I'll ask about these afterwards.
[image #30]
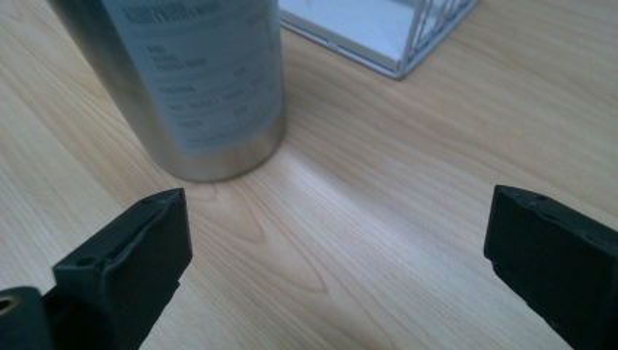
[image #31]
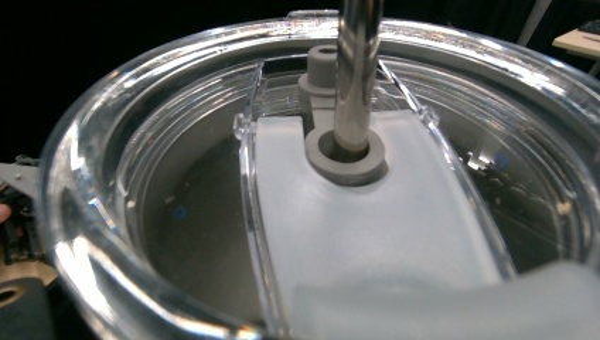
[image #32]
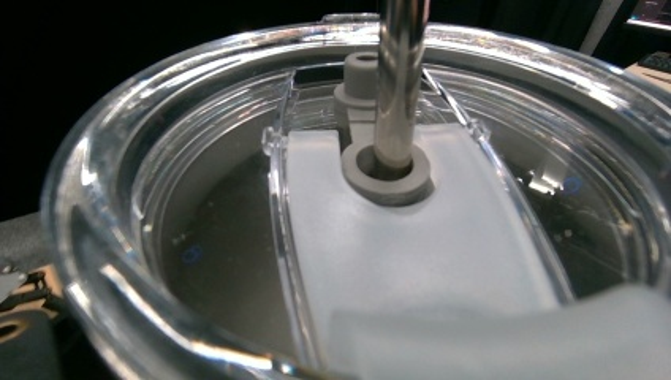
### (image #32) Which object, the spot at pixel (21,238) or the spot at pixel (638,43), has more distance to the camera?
The spot at pixel (638,43) is deeper.

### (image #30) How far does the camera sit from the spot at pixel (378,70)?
It's 23.3 centimeters away.

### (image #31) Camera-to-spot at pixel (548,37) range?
The spot at pixel (548,37) sits about 167.7 centimeters away.

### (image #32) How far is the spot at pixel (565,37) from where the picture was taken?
I'd estimate 178.3 centimeters.

